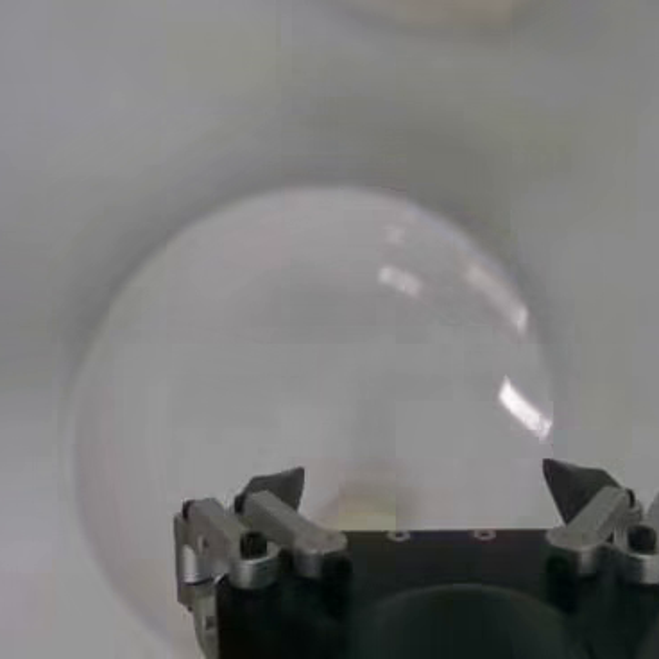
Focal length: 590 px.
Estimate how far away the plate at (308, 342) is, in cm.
37.4
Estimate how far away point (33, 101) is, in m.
0.334
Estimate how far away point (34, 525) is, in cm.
34.3
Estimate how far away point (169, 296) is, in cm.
35.1
